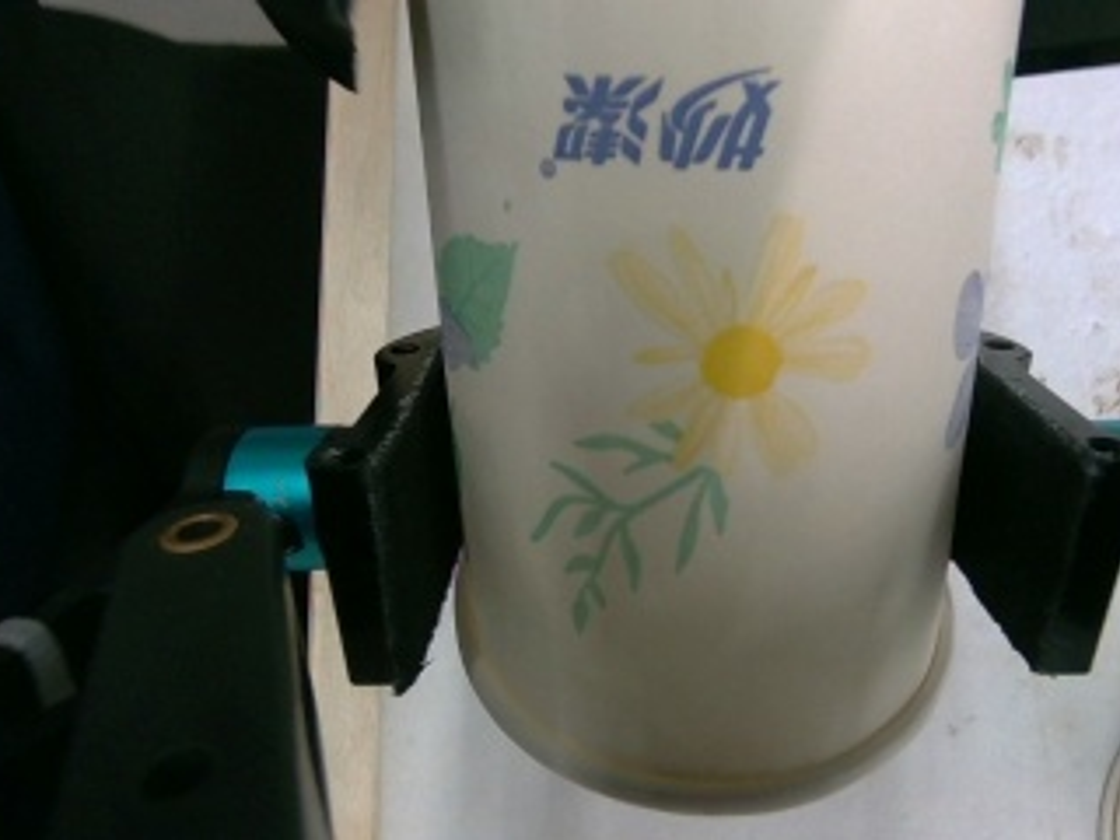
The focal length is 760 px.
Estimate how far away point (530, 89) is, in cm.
6.5
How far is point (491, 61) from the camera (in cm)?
6.6
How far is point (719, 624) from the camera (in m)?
0.079
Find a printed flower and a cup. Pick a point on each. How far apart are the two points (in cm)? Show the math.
Printed flower: pixel (754, 341), depth ≈ 6.9 cm
Cup: pixel (712, 162), depth ≈ 6.4 cm
Offset in the image plane ≈ 1.5 cm
Depth offset = 6.9 − 6.4 = 0.5 cm
Total distance = √(offset in the image plane² + depth offset²) = √(1.5² + 0.5²) = 1.6 cm
